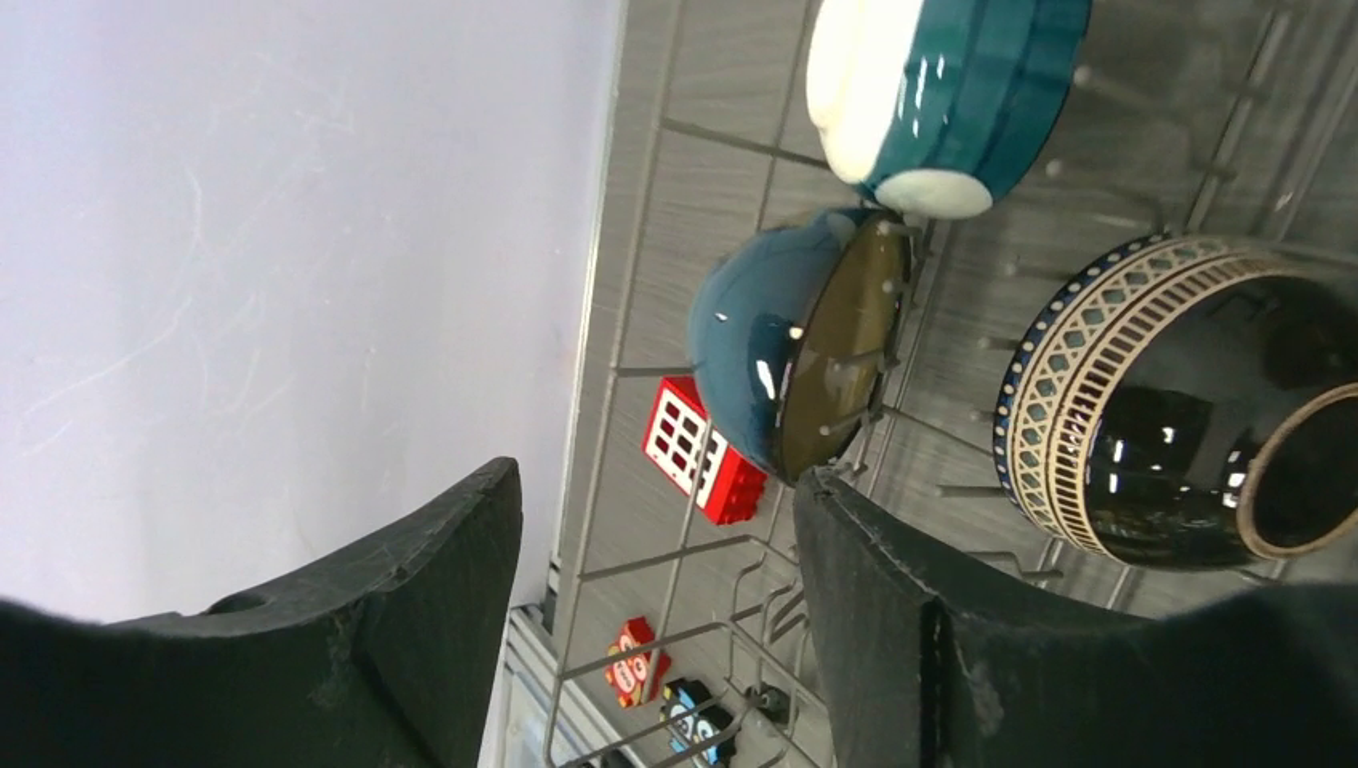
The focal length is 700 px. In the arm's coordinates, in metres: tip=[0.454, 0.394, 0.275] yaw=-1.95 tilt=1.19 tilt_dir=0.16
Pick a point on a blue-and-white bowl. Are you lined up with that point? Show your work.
Blue-and-white bowl: at (940, 76)
Going straight down, the gripper lands at: (1104, 449)
Gap right in the picture ≈ 0.007 m (measured in the arm's xy plane; from this camera angle, the point appears left of the landing spot)
Gap up in the picture ≈ 0.120 m
Picture right, in the arm's axes = (cos(yaw), sin(yaw)) = (cos(-1.95), sin(-1.95)) = (-0.370, -0.929)
Picture up, in the arm's axes = (-sin(yaw), cos(yaw)) = (0.929, -0.370)
Move = gap right * picture right + gap up * picture up = 0.007 * (-0.370, -0.929) + 0.120 * (0.929, -0.370) = (0.109, -0.051) m
New position = tip + move = (0.454, 0.394) + (0.109, -0.051) = (0.563, 0.343) m
Length of the move = sqrt(0.109^2 + (-0.051)^2) = 0.120 m
Lined up (within 0.02 m)? 0.120 >= 0.02, so no
